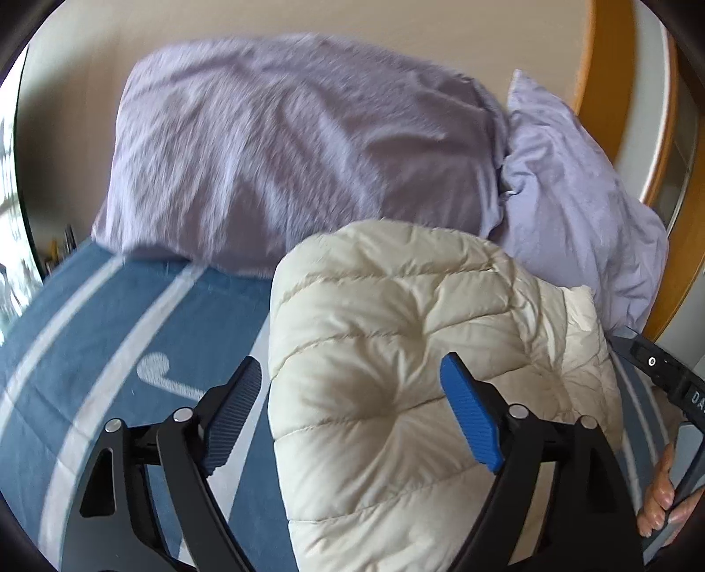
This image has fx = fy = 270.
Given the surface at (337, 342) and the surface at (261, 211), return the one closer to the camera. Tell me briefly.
The surface at (337, 342) sits closer.
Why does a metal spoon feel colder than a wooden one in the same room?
Metal conducts heat away from your hand faster than wood does.
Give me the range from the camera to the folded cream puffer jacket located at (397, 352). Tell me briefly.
Roughly 0.149 metres from the viewpoint.
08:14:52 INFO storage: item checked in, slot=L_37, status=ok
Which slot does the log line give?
The slot is L_37.
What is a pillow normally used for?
Resting your head on
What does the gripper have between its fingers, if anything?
Nothing that can be seen
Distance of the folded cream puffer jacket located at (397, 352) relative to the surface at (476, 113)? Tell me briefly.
Estimated: 0.336 metres.
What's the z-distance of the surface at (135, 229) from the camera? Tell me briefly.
It's roughly 0.245 metres from the lens.
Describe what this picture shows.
A cream quilted puffer garment lies on a blue and white striped cloth in front of lavender pillows, with black gripper fingers in the foreground and part of a hand at the right edge.
